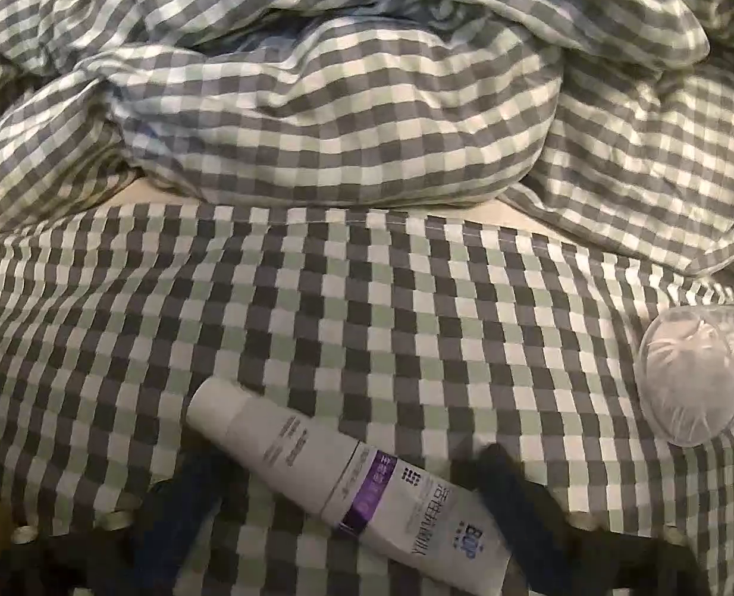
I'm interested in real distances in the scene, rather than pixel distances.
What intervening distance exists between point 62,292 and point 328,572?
18.0cm

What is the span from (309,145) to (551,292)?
13.3cm

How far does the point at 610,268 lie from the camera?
0.175 metres

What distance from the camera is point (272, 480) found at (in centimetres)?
9.5

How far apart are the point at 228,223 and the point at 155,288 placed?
48mm

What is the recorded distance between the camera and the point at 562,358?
0.141 meters

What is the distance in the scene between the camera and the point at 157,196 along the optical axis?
0.627ft

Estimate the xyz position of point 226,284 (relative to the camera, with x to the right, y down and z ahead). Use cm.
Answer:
(-5.8, -0.7, 14.5)

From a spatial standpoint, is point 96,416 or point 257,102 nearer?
point 96,416

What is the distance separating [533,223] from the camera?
0.200m

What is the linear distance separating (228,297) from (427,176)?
104mm

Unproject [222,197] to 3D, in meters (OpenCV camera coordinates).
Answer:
(-0.072, -0.053, 0.171)

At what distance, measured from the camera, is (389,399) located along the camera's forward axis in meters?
0.124

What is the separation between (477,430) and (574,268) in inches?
4.25

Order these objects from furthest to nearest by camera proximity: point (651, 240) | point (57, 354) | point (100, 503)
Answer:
point (651, 240) > point (57, 354) > point (100, 503)

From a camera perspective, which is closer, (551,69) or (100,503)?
(100,503)

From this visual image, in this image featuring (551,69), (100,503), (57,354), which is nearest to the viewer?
(100,503)

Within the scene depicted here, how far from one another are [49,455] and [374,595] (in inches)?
5.10

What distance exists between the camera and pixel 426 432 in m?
0.118

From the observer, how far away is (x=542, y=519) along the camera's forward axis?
0.220ft

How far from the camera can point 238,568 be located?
8.2cm

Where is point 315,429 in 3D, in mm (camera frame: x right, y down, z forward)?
(-15, 39, 105)

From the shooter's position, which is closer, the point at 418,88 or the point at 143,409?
the point at 143,409
